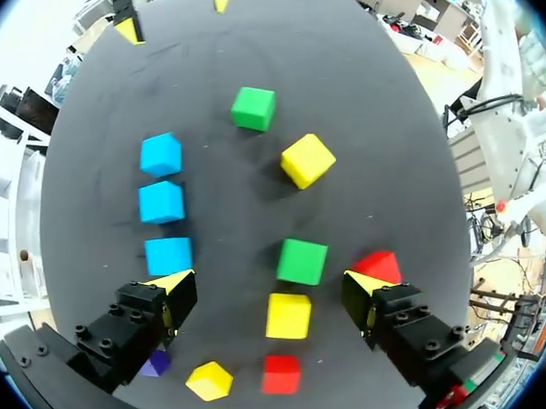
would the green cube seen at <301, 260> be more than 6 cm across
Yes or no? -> no
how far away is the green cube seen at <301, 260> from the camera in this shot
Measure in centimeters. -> 14.1 cm from the camera.
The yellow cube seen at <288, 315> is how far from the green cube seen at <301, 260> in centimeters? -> 4.4 cm
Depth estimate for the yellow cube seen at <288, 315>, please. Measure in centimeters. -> 13.4 cm or so.
